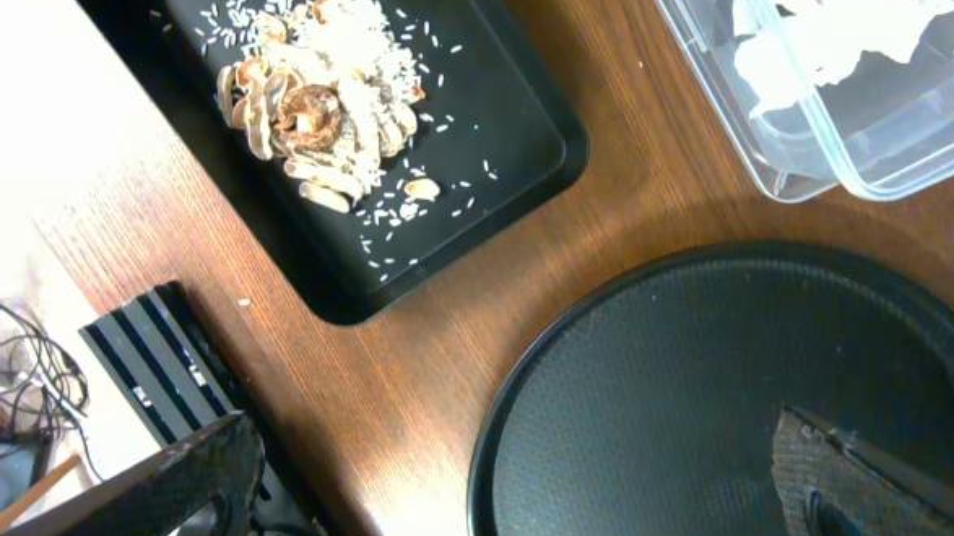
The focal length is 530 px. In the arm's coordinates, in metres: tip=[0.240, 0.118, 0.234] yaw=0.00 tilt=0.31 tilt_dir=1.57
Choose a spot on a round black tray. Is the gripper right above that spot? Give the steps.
Round black tray: pixel (738, 330)
Where the gripper would land: (520, 247)
Gap right in the image ≈ 0.143 m
Gap up in the image ≈ -0.054 m
Image right, in the arm's axes = (cos(yaw), sin(yaw)) = (cos(0.00), sin(0.00)) = (1.000, 0.000)
Image up, in the arm's axes = (-sin(yaw), cos(yaw)) = (0.000, 1.000)
Move = gap right × image right + gap up × image up = 0.143 × (1.000, 0.000) + (-0.054) × (0.000, 1.000) = (0.143, -0.054) m
New position = tip + move = (0.240, 0.118) + (0.143, -0.054) = (0.383, 0.064) m
Length of the move = √(0.143² + (-0.054)²) = 0.153 m
Lined up (within 0.02 m)? 0.153 ≥ 0.02, so no
